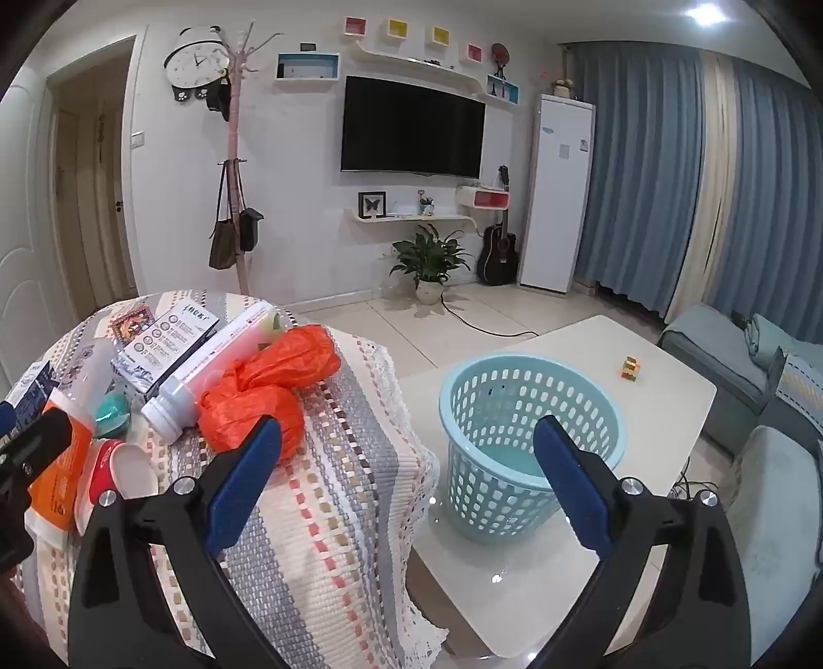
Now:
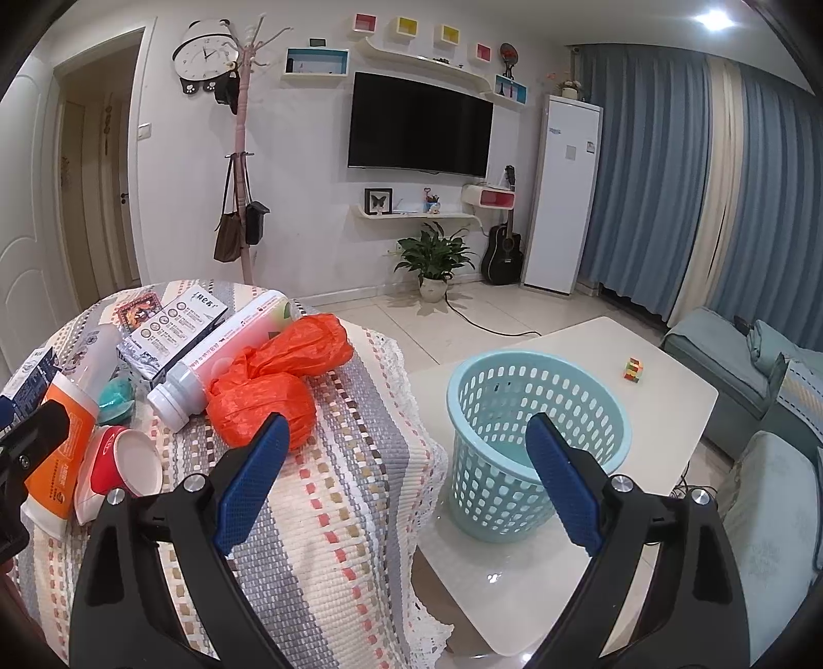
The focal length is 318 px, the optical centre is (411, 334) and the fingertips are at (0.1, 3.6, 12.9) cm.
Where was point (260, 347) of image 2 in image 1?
[249, 359]
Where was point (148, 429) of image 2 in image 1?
[144, 442]
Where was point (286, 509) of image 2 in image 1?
[277, 519]
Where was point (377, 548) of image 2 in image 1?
[366, 557]
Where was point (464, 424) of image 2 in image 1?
[456, 430]
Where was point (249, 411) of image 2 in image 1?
[239, 424]
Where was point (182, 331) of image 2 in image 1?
[174, 344]
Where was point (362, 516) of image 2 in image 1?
[351, 526]
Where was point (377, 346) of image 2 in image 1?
[367, 354]
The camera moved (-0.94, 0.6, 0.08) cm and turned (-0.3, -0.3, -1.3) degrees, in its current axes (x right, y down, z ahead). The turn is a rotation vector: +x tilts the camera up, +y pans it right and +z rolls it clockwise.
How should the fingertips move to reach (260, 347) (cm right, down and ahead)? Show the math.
In image 1: (249, 359)
Lens distortion: small
Corrected for the turn = (249, 359) rotated by (0.3, 0.3, 1.3) degrees = (251, 354)
Parallax in x = 251 - 260 = -9 px, too small to triangulate
Depth by eye ≈ 24.4 cm
Right of the camera ≈ -12.7 cm
Down from the camera ≈ 1.0 cm
Offset = (right, down, depth) - fingertips = (-12.7, 1.0, 24.4) - (0.1, 3.6, 12.9) = (-12.8, -2.6, 11.5) cm
Would closing now pinch that exact spot? no
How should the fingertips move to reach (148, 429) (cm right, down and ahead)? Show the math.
In image 1: (144, 442)
Lens distortion: too large to triangulate
Depth by eye ≈ 19.3 cm
Right of the camera ≈ -22.6 cm
Down from the camera ≈ 8.2 cm
Offset = (right, down, depth) - fingertips = (-22.6, 8.2, 19.3) - (0.1, 3.6, 12.9) = (-22.7, 4.6, 6.4) cm
Would closing now pinch that exact spot? no
